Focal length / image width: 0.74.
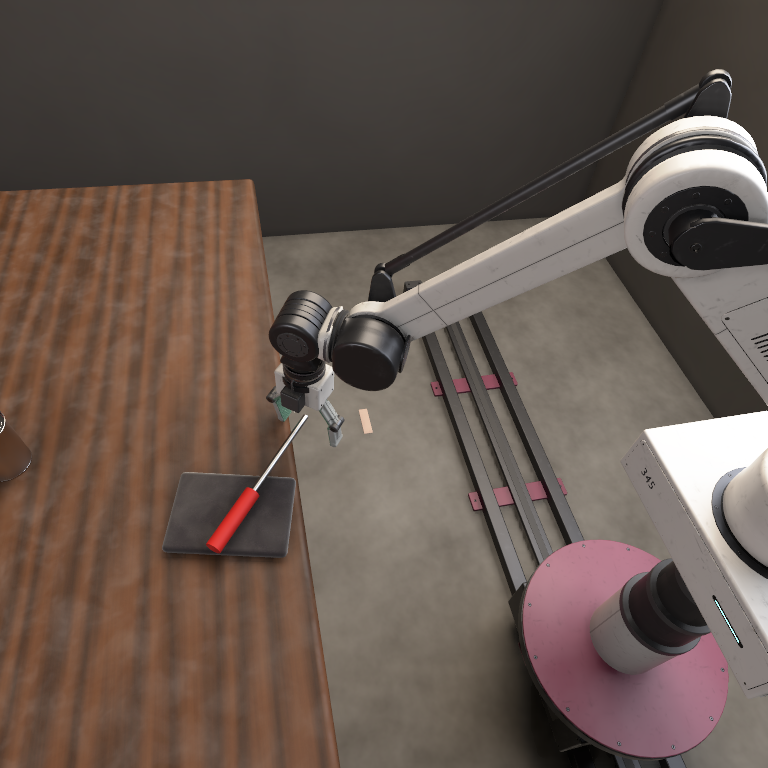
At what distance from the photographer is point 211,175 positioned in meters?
2.232

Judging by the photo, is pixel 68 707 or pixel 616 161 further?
pixel 616 161

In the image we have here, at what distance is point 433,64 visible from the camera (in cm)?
208.4

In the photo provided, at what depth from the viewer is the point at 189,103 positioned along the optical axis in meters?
2.006

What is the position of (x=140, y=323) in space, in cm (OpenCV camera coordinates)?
(-46.6, -11.6, 110.7)

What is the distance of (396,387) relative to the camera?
205.6 centimetres

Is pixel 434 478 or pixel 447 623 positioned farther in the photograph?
pixel 434 478

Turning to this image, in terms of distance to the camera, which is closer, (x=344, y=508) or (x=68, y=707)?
(x=68, y=707)

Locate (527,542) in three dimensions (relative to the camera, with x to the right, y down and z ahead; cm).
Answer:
(43.0, 47.5, 173.3)

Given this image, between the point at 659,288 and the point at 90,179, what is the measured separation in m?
2.216

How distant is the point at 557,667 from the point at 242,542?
83.3 cm

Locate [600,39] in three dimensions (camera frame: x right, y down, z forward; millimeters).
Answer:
(804, -1279, 2146)

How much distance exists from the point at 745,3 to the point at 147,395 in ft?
6.769

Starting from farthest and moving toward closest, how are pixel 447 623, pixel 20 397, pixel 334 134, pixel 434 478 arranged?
pixel 334 134
pixel 434 478
pixel 447 623
pixel 20 397

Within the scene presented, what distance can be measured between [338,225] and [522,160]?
0.841 metres

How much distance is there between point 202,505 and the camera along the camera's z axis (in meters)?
0.872

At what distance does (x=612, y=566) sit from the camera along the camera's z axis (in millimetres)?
1434

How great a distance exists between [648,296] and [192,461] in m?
2.048

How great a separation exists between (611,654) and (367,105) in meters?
1.934

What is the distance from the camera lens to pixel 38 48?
5.846 ft

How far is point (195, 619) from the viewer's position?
786 millimetres

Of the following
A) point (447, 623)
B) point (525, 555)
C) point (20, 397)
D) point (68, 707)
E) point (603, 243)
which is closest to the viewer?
point (603, 243)

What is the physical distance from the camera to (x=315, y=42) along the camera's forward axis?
1941 mm
